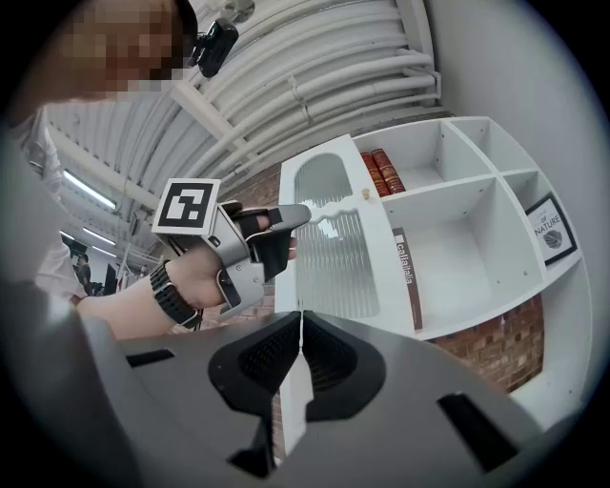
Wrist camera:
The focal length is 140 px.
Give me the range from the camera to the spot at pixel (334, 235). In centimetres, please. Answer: The depth is 35.5 centimetres.
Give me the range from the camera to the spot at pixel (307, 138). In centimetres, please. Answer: The depth is 104.1 centimetres.
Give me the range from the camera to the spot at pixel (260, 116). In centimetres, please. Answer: The depth is 79.4 centimetres.
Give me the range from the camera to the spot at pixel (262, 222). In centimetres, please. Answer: The depth is 16.3 centimetres.
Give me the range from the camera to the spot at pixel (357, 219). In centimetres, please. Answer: The depth is 33.7 centimetres.
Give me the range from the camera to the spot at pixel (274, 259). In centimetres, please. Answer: The depth is 21.1 centimetres.
